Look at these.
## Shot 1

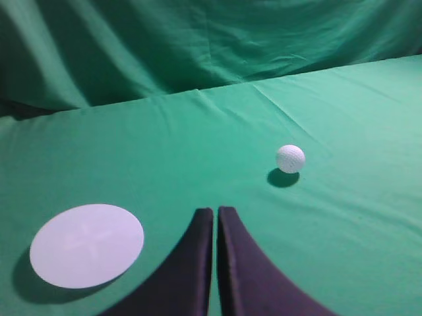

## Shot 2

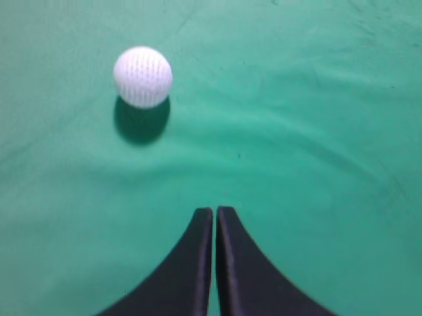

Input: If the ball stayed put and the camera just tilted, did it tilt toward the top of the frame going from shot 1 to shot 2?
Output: No
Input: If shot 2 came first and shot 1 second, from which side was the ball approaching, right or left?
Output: Left
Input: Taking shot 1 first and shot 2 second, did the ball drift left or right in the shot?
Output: Left
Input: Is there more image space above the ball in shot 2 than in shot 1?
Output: No
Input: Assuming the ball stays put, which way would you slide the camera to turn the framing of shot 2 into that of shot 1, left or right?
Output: Left
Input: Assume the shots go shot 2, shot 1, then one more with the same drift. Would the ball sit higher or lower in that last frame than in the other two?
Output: Lower
